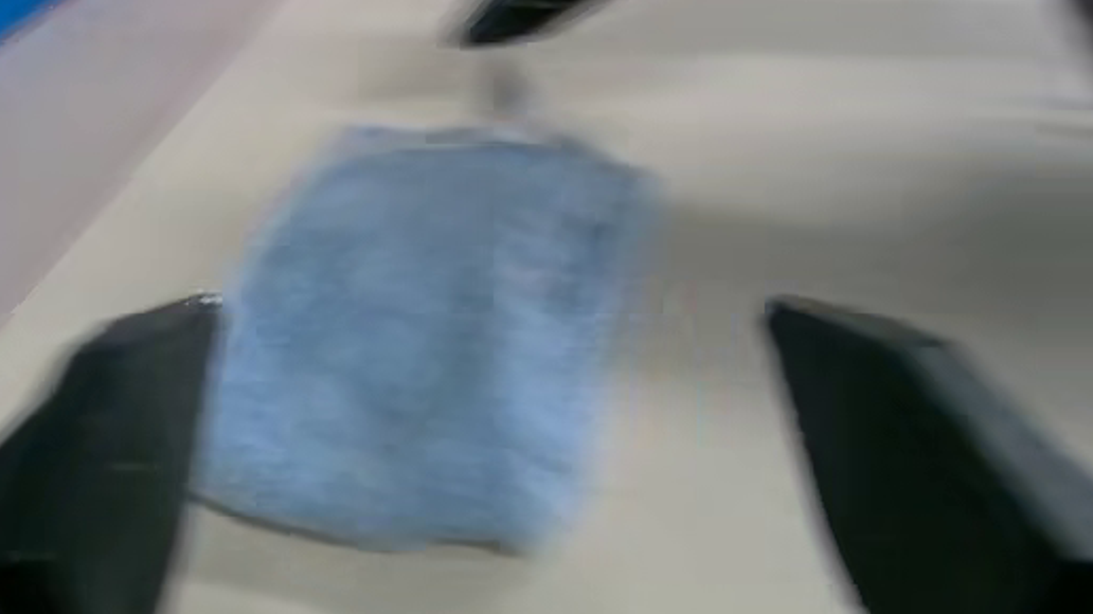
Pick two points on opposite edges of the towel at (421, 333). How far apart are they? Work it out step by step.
Actual size ≈ 12.4 cm
Endpoints: (236, 287), (600, 378)
Apparent size = √((600 − 236)² + (378 − 287)²) = 375 px
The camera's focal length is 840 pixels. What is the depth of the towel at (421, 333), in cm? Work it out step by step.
Distance = focal length × actual size ÷ apparent size = 840 × 12.4 ÷ 375 = 27.8 cm
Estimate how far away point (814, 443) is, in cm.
9.3
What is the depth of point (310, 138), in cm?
35.9
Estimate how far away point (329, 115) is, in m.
0.373
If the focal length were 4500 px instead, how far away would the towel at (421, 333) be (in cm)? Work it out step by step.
Distance = focal length × actual size ÷ apparent size = 4500 × 12.4 ÷ 375 = 148.8 cm
